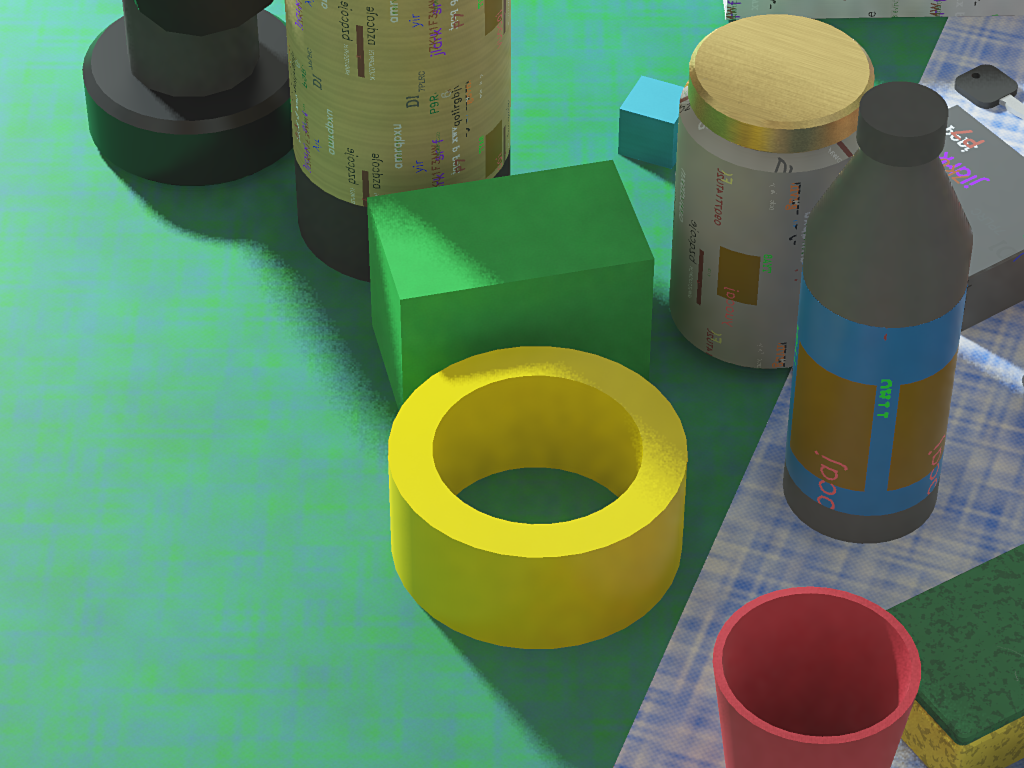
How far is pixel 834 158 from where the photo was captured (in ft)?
3.691

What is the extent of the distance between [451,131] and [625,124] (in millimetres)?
121

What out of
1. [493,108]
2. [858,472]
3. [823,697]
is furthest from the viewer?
[493,108]

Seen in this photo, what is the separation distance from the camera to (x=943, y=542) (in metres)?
1.131

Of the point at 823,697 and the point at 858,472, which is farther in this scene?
the point at 858,472

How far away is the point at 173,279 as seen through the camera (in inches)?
48.66

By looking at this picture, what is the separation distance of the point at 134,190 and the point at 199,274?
0.061 m

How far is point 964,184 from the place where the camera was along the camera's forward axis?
4.050 feet

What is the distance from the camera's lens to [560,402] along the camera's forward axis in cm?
113.4

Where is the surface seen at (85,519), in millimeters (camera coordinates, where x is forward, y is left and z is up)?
(1138, 159, -51)

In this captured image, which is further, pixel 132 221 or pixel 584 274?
pixel 132 221

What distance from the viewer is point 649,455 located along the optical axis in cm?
109.6

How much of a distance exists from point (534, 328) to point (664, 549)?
0.366 feet

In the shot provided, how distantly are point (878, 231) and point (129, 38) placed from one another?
0.373 m

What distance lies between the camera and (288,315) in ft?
4.004

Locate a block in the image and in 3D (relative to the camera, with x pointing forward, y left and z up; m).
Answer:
[509, 271], at (1.140, 0.001, 0.042)

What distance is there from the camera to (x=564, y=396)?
113.1 cm

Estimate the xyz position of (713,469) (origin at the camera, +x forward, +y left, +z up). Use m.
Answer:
(1.158, -0.076, -0.032)
